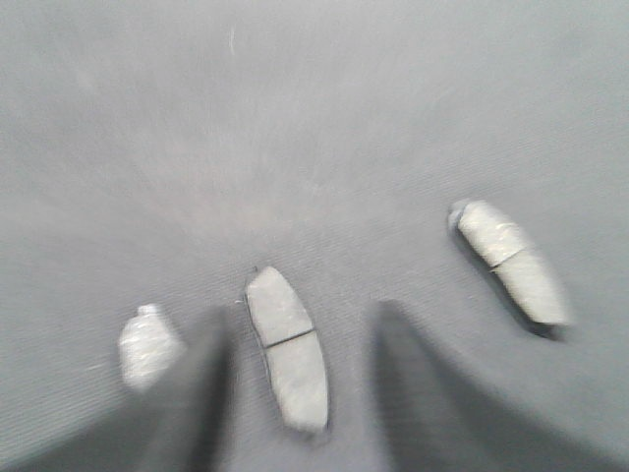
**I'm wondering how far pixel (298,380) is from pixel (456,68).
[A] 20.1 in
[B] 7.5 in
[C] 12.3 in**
[C] 12.3 in

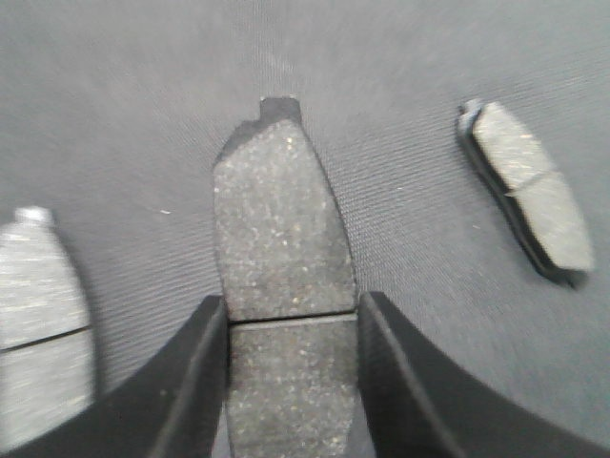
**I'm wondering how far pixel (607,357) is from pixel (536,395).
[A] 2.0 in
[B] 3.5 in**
[A] 2.0 in

